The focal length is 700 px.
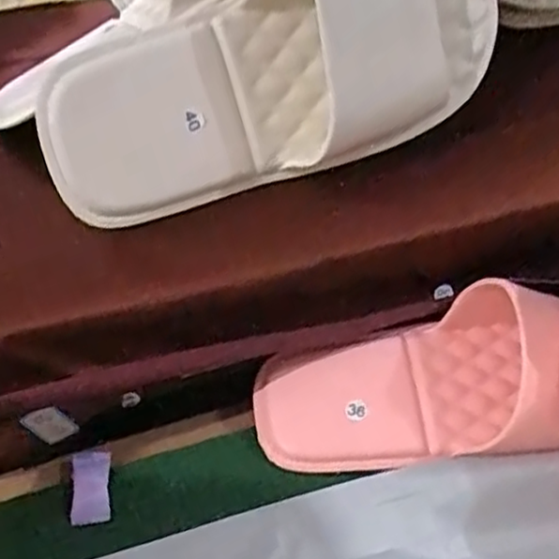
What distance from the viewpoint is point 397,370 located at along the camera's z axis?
0.421 meters

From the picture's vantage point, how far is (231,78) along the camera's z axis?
0.407 meters

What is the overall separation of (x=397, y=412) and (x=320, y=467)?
5.5 centimetres

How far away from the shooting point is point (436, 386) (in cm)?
42.2

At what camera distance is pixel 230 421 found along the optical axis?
42.8 cm

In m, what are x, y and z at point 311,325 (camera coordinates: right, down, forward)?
(0.018, 0.028, 0.403)

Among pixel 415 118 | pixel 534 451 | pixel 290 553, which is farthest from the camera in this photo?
pixel 415 118

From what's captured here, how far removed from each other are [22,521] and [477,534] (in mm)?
246

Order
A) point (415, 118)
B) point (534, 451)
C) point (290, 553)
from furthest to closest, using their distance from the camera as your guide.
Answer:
point (415, 118) → point (534, 451) → point (290, 553)

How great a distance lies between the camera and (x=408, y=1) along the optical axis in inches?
16.42

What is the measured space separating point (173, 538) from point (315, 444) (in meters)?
0.099

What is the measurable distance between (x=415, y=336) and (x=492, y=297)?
4.9 centimetres

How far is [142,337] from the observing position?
35.9cm

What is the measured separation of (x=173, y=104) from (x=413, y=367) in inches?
7.87

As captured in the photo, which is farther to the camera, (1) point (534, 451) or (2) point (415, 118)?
(2) point (415, 118)

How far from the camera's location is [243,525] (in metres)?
0.356

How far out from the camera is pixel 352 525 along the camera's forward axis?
36.0 centimetres

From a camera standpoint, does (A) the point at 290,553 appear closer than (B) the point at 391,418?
Yes

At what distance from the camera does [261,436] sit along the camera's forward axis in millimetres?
408

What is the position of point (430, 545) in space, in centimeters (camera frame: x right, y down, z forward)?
(7.8, 13.8, 35.6)

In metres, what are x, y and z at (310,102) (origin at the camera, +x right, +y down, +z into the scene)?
(0.016, -0.096, 0.422)

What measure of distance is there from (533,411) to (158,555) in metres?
0.212

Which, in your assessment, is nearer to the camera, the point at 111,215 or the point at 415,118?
the point at 111,215
